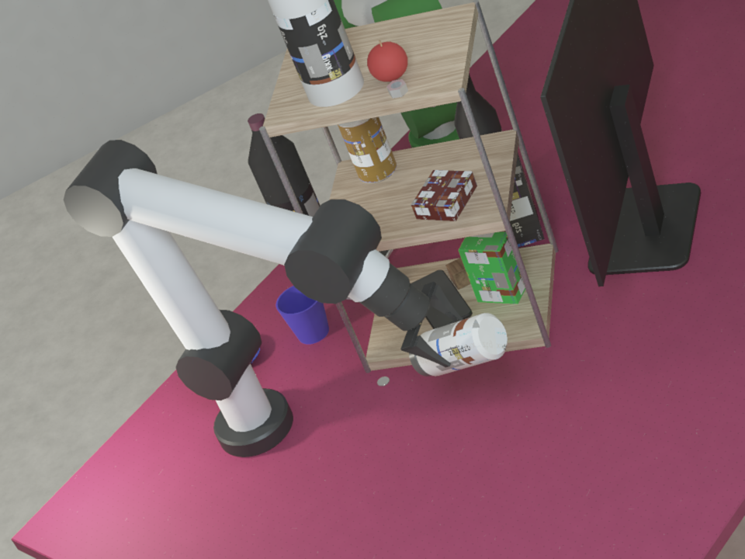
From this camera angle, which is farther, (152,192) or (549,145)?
(549,145)

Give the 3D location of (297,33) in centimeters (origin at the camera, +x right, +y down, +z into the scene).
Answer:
(-10.7, -35.0, 237.5)

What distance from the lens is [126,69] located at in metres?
5.19

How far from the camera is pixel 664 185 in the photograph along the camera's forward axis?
2875 millimetres

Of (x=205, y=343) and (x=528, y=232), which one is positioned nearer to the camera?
(x=205, y=343)

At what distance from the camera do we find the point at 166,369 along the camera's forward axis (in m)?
4.31

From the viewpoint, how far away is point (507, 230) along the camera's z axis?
2523 millimetres

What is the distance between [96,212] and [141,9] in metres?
2.80

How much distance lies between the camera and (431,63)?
2453 mm

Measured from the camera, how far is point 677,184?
112.87 inches

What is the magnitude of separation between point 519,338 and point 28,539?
2.830 feet

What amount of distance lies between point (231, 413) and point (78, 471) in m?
0.32

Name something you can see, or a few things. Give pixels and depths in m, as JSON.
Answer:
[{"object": "monitor", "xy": [612, 143], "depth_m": 2.638}, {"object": "box", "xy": [444, 195], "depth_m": 2.564}]

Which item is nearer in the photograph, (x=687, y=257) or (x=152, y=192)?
(x=152, y=192)

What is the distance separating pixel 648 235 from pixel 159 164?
2.57 m

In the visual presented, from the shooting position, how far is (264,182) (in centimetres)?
291.8

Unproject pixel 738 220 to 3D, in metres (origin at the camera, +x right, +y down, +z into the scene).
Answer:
(0.605, -0.097, 2.760)

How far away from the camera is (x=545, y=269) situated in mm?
2794
